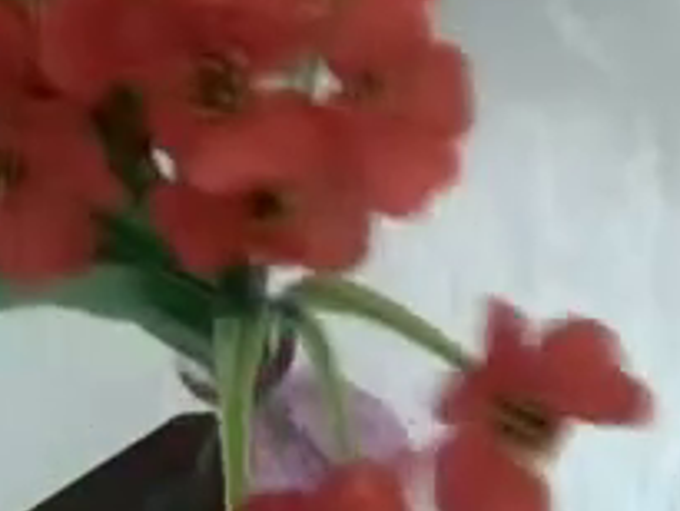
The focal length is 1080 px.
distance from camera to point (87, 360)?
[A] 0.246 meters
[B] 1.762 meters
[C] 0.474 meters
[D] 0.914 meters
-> C
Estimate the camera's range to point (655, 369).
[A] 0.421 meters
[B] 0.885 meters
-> A
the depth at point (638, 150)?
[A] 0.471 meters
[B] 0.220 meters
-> A
